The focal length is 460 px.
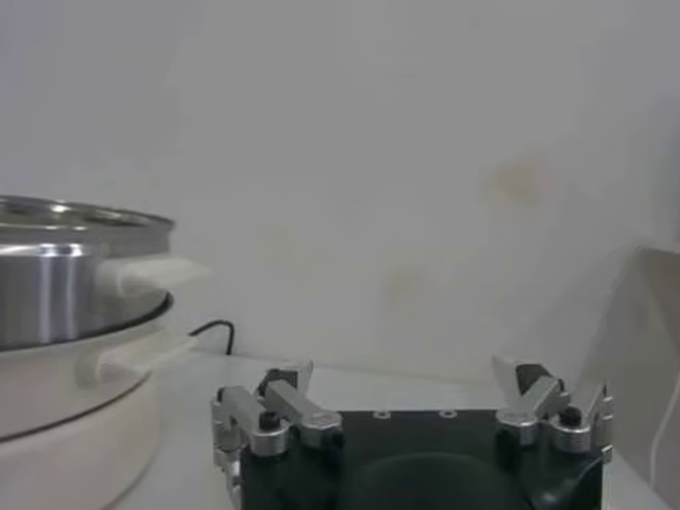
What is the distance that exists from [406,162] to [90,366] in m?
0.484

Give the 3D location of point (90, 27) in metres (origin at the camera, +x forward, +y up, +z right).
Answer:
(0.724, 0.340, -0.369)

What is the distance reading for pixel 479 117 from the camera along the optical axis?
647 mm

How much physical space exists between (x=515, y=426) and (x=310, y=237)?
564 millimetres

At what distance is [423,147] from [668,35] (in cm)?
38.2

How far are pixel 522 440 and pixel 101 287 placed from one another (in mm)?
280

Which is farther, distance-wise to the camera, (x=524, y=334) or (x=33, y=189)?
(x=33, y=189)

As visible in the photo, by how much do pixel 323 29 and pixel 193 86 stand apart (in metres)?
0.213

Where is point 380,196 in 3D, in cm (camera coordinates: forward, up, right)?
(67.7, 8.7, 6.1)

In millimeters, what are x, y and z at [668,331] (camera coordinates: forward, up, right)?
(645, -116, 497)

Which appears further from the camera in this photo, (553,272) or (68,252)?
(553,272)

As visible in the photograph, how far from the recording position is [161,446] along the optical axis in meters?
0.458

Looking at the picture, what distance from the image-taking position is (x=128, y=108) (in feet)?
2.387

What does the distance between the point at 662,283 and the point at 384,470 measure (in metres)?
0.691

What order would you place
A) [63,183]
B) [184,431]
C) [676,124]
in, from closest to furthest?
[184,431]
[676,124]
[63,183]

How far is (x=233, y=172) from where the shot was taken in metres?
0.714

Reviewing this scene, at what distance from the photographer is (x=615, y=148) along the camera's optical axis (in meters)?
0.630

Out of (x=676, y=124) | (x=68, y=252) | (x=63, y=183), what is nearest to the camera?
(x=68, y=252)

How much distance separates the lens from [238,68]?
703mm

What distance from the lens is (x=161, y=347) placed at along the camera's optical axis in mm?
356

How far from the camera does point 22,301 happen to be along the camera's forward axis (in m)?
0.284

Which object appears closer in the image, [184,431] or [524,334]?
[184,431]

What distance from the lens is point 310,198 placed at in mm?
691
